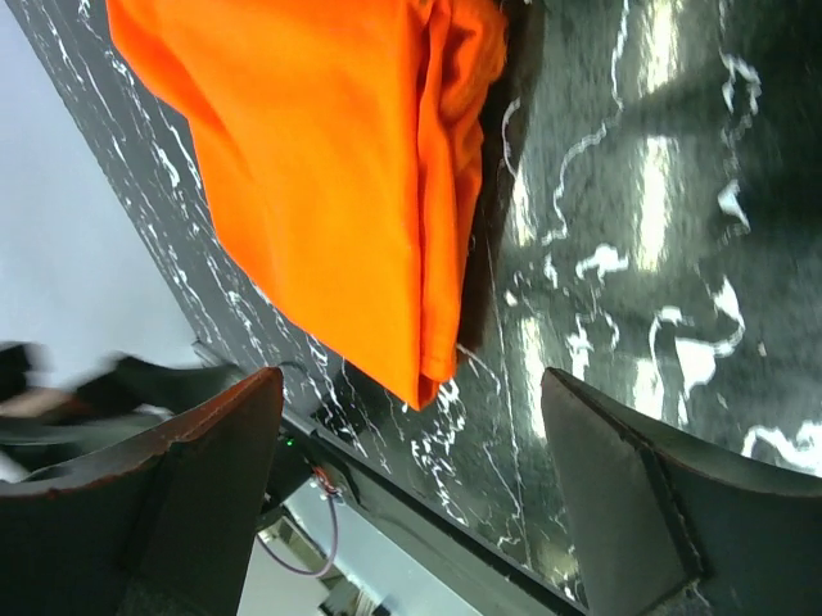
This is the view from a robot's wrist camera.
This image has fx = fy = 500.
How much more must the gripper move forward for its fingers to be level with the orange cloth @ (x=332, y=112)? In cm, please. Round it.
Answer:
10 centimeters ahead.
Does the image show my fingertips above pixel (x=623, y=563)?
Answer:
Yes.
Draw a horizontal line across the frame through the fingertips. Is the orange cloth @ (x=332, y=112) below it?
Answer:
No.
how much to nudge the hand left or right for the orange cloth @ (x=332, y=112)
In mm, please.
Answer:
It comes to 30 millimeters to the left.
